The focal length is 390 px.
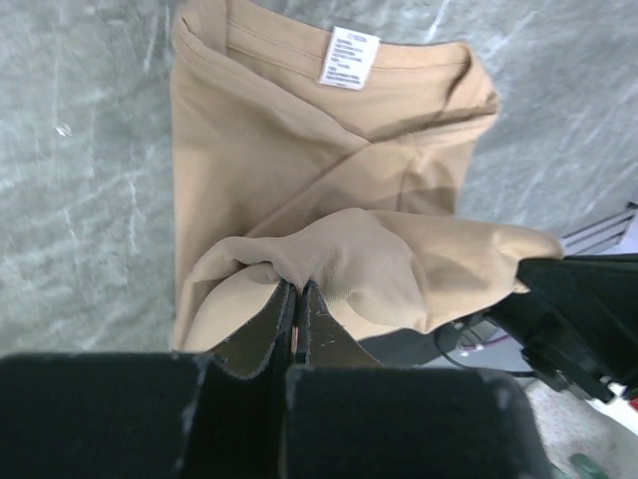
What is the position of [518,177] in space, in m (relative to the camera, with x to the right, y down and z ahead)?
(0.199, -0.064, 0.383)

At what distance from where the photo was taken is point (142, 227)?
22.0cm

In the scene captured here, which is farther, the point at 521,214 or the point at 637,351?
the point at 521,214

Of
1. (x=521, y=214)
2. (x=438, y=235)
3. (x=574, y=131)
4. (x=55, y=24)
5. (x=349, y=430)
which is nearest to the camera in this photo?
(x=349, y=430)

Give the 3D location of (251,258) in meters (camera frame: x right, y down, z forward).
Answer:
(-0.030, 0.008, 0.178)

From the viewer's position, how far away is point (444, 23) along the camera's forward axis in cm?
24.6

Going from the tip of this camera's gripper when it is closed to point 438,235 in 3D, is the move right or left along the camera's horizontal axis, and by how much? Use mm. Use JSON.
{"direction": "right", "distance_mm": 79}

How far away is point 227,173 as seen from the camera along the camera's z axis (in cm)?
22.3

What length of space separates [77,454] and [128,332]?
25.4cm

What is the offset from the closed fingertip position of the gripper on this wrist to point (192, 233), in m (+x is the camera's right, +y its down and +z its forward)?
(-0.067, -0.023, 0.080)

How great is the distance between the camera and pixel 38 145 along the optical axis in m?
0.17

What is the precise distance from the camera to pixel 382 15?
22.3 cm

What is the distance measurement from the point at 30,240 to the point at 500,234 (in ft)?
0.85

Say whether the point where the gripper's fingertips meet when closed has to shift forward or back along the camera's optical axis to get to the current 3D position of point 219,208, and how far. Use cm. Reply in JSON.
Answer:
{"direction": "forward", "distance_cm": 8.1}

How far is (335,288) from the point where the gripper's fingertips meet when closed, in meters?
0.02

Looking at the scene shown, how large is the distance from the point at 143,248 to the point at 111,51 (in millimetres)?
106

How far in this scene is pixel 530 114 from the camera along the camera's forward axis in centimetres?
33.9

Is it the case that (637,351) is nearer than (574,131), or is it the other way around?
(637,351)

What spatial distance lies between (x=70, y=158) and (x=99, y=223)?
0.124 feet

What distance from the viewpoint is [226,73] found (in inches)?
7.35

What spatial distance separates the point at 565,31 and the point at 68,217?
373 mm

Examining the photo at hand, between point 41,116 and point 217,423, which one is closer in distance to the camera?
point 217,423

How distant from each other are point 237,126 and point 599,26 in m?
0.32

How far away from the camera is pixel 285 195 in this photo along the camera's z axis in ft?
0.82

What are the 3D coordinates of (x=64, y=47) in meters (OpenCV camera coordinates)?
(-0.106, -0.081, 0.161)

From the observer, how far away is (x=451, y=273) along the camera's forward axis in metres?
0.23

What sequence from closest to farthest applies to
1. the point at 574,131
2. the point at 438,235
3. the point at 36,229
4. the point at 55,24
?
the point at 55,24
the point at 36,229
the point at 438,235
the point at 574,131
